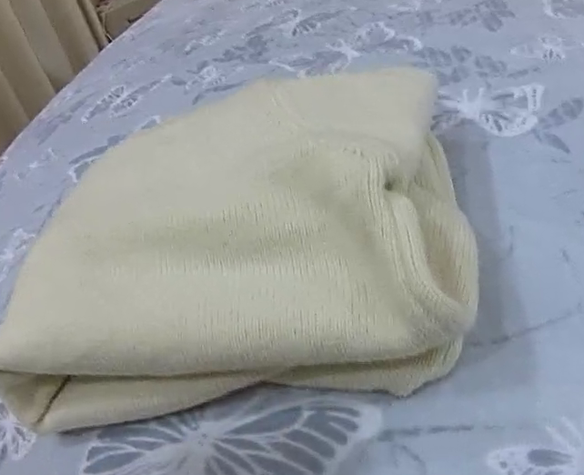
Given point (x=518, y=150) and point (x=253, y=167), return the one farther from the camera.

point (x=518, y=150)

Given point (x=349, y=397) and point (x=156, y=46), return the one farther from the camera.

point (x=156, y=46)

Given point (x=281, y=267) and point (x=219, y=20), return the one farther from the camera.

point (x=219, y=20)

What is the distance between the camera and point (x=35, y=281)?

28.0 centimeters

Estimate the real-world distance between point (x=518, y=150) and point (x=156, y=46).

75.9 centimeters

